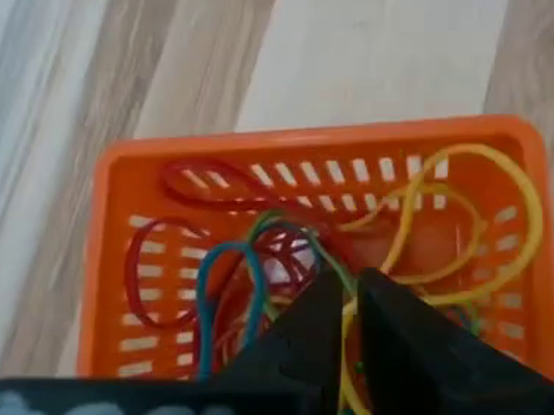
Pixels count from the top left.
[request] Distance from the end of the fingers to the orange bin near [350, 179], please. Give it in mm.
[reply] 38 millimeters
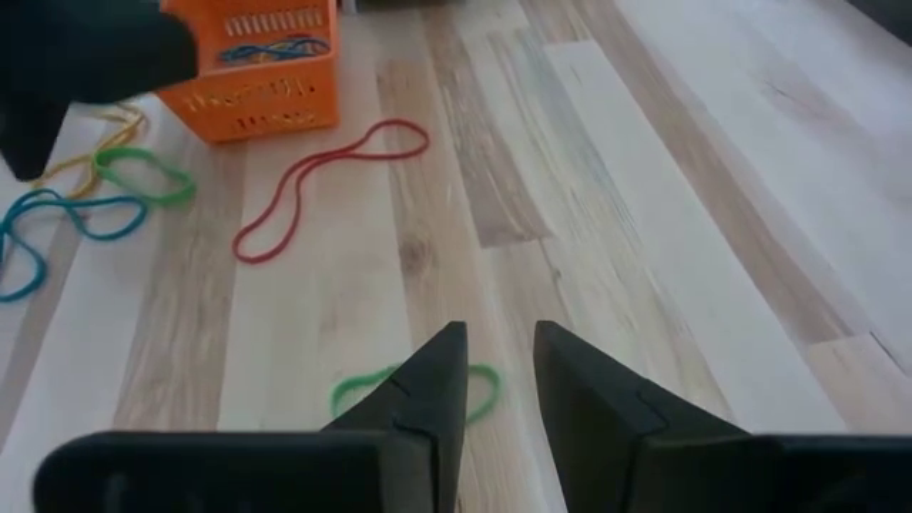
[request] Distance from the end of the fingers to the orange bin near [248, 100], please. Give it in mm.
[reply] 241 millimeters
